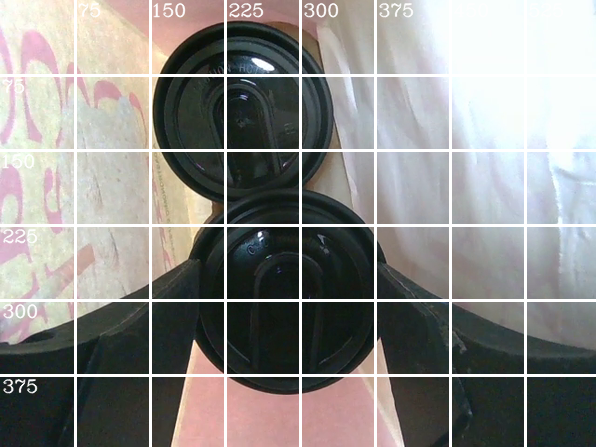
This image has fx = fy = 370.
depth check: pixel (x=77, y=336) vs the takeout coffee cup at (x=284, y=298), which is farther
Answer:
The takeout coffee cup at (x=284, y=298)
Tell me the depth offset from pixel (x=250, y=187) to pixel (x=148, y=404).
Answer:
About -8.8 cm
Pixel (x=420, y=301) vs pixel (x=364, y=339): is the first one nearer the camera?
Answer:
Yep
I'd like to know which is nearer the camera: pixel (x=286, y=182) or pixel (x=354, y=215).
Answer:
Pixel (x=354, y=215)
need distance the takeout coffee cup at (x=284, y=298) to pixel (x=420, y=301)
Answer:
About 5.7 cm
